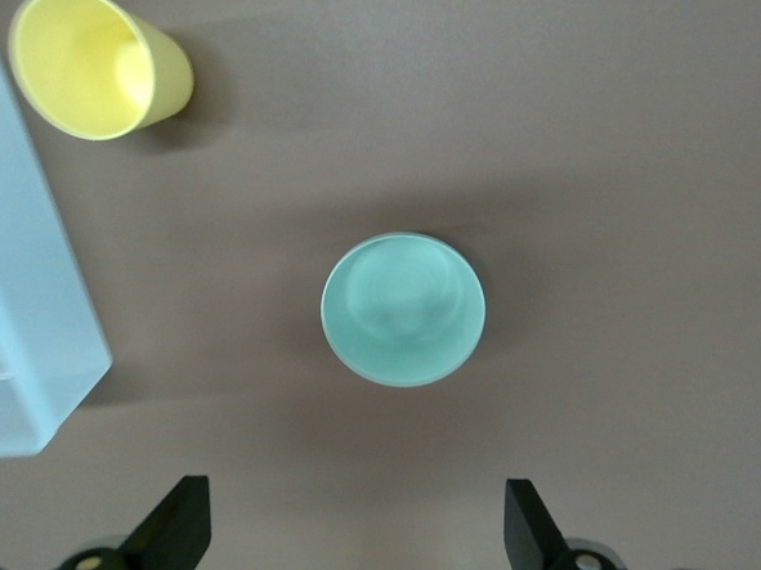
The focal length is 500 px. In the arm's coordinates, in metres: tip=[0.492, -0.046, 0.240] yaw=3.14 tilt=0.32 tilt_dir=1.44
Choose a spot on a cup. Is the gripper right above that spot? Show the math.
Cup: pixel (102, 73)
Spot straight below the gripper: (390, 253)
Gap right in the picture ≈ -0.189 m
Gap up in the picture ≈ 0.133 m
Picture right, in the arm's axes = (cos(yaw), sin(yaw)) = (cos(3.14), sin(3.14)) = (-1.000, 0.002)
Picture up, in the arm's axes = (-sin(yaw), cos(yaw)) = (-0.002, -1.000)
Move = gap right * picture right + gap up * picture up = -0.189 * (-1.000, 0.002) + 0.133 * (-0.002, -1.000) = (0.189, -0.133) m
Goal = tip + move = (0.492, -0.046) + (0.189, -0.133) = (0.681, -0.179) m
Length of the move = sqrt(0.189^2 + (-0.133)^2) = 0.231 m
Lined up (within 0.02 m)? 0.231 >= 0.02, so no
